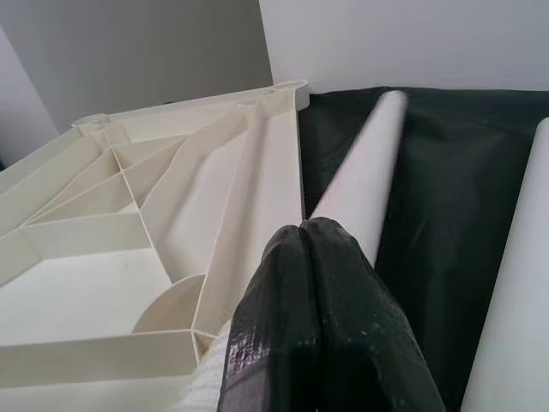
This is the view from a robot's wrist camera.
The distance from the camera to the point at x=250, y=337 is 0.061 metres.
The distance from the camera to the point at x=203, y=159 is 0.423 metres.
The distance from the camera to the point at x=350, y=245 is 0.075 metres.
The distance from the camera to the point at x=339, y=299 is 0.061 metres.
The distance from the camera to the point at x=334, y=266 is 0.067 metres.
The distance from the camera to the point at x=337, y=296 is 0.062 metres.
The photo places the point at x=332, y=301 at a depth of 0.061 metres.
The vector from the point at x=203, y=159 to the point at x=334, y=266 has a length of 0.375 metres.
